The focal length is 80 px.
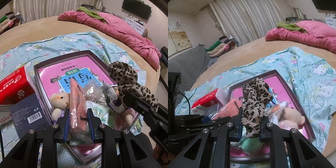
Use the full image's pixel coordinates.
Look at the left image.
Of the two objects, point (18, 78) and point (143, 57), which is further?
point (143, 57)

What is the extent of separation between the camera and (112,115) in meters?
0.163

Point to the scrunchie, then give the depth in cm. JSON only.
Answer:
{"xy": [122, 75], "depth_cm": 11.0}

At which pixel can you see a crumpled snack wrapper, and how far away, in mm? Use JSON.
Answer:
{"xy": [112, 98], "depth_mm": 174}

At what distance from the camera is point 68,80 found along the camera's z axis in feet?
0.773

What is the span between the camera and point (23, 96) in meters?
0.128

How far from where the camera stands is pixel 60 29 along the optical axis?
53.0cm

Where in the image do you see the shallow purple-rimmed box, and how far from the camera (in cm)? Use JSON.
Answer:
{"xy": [88, 52], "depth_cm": 31.2}

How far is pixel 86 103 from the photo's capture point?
0.135 m

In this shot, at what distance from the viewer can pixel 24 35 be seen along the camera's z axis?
1.421 feet

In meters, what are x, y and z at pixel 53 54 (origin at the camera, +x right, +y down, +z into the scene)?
(-0.133, -0.131, 0.312)

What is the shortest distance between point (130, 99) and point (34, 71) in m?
0.242

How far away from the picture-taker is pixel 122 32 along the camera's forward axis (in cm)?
52.7

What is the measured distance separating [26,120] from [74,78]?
0.178 meters

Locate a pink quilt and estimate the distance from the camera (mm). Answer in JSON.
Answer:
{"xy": [118, 31], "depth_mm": 549}

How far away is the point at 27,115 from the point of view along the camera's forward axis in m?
0.106

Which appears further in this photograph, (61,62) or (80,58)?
(80,58)

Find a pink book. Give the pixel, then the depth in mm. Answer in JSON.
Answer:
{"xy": [59, 75], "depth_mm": 241}

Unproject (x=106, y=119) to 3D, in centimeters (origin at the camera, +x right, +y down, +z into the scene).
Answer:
(4.3, 6.7, 13.5)

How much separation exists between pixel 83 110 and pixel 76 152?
105 mm

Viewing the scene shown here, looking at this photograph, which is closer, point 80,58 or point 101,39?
point 80,58

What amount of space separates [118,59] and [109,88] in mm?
238

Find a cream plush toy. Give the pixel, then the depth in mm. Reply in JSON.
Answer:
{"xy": [60, 99], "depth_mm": 126}
